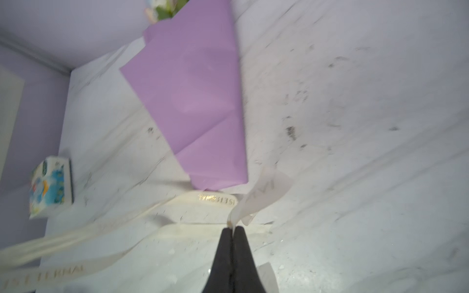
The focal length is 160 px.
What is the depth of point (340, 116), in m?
0.293
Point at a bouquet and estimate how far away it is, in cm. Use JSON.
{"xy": [193, 101], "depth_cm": 34.6}
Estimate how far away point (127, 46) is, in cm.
55.0
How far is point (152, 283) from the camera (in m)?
0.350
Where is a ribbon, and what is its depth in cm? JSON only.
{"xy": [215, 199], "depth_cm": 34.0}
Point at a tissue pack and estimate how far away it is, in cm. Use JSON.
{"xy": [50, 187], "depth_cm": 45.3}
